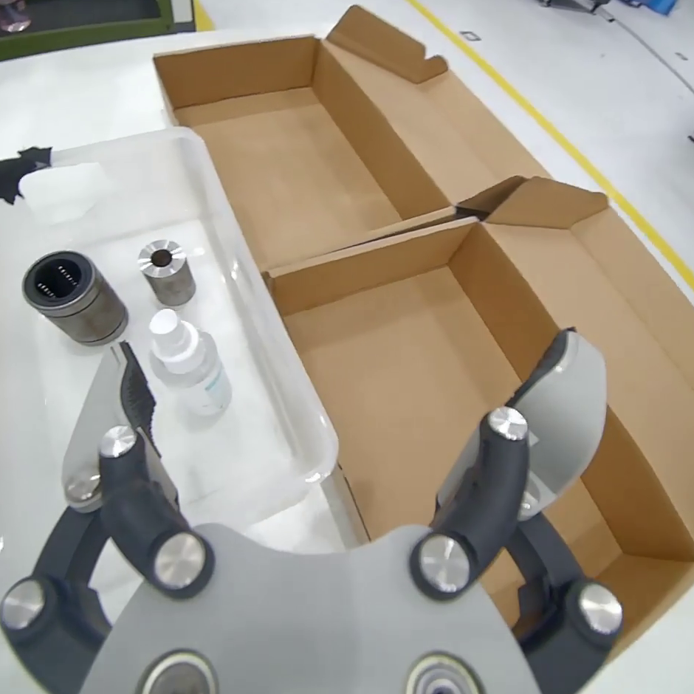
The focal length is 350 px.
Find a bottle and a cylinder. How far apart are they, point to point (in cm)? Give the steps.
Bottle: pixel (187, 351), depth ≈ 19.6 cm
Cylinder: pixel (83, 313), depth ≈ 26.2 cm
Gap in the image plane ≈ 10.9 cm
Depth gap = 26.2 - 19.6 = 6.6 cm
Distance = √(gap in the image plane² + depth gap²) = √(10.9² + 6.6²) = 12.7 cm
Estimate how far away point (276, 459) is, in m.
0.288
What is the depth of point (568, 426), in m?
0.083
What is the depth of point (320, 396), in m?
0.309
